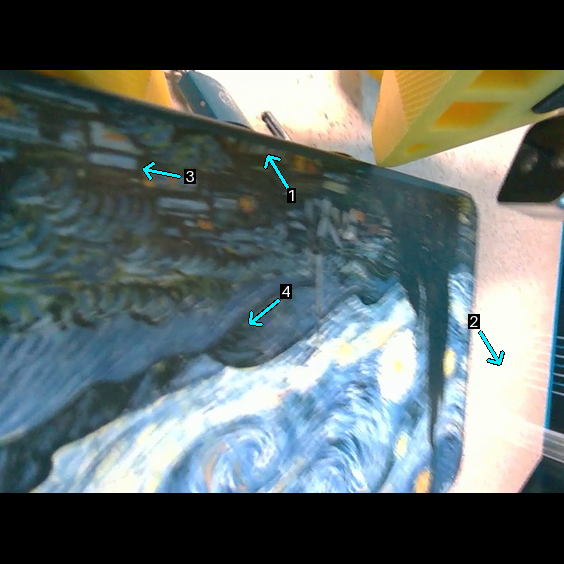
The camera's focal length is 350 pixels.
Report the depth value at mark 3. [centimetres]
6.0
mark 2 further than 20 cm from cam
Yes
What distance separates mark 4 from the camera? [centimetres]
7.4
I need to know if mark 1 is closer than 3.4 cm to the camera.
No
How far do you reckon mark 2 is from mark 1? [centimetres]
45.6
